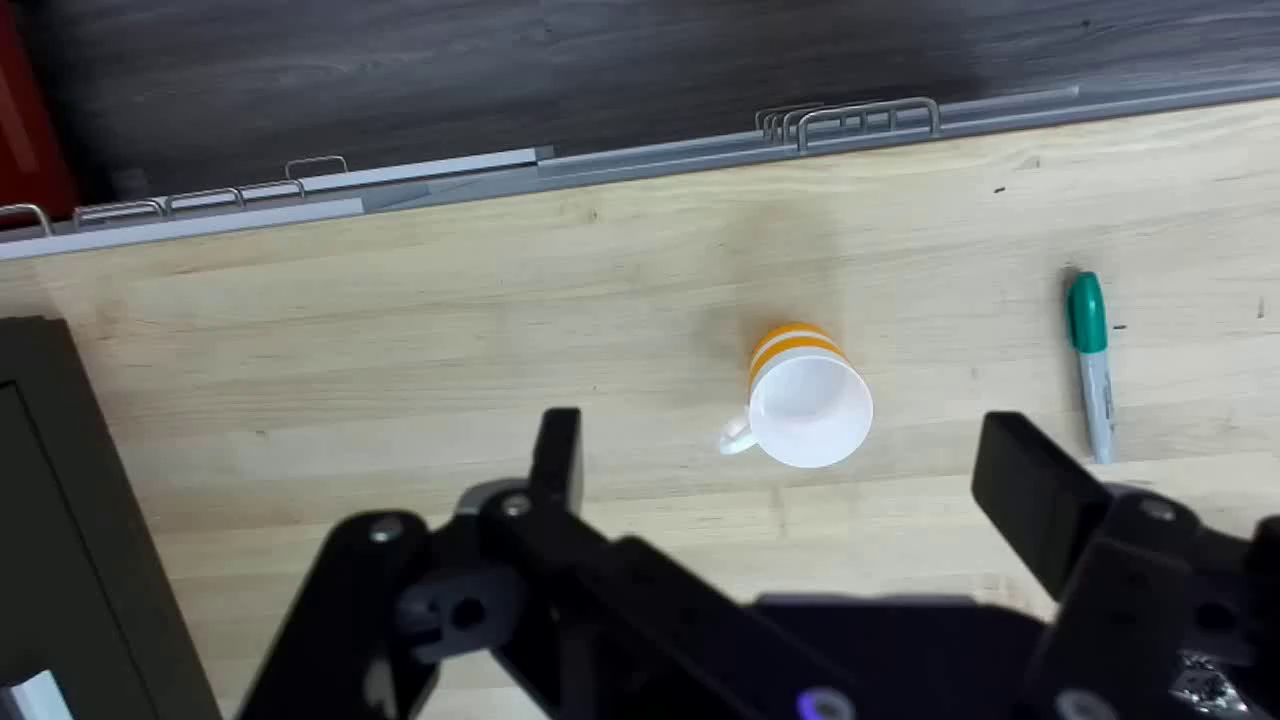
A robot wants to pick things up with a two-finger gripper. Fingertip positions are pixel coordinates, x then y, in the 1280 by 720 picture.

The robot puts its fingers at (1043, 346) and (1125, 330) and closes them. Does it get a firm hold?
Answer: Yes

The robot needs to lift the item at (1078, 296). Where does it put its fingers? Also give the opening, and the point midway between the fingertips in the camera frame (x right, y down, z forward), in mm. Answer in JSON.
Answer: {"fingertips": [[1061, 378], [1118, 363]], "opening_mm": 36, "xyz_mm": [301, 6, 494]}

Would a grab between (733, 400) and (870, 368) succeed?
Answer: Yes

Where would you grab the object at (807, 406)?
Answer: [[733, 396], [874, 384]]

